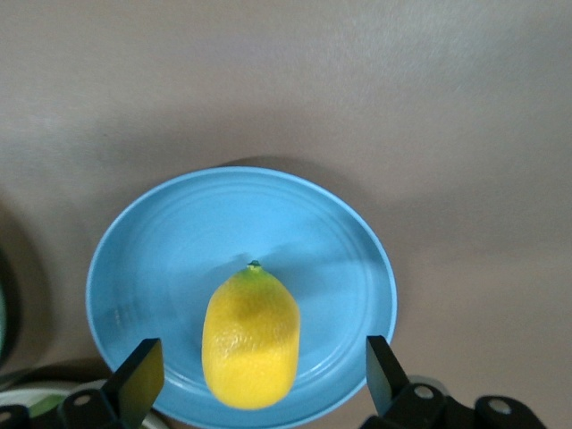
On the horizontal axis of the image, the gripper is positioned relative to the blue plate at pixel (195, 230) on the right.
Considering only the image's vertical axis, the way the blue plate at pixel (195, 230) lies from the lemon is up.
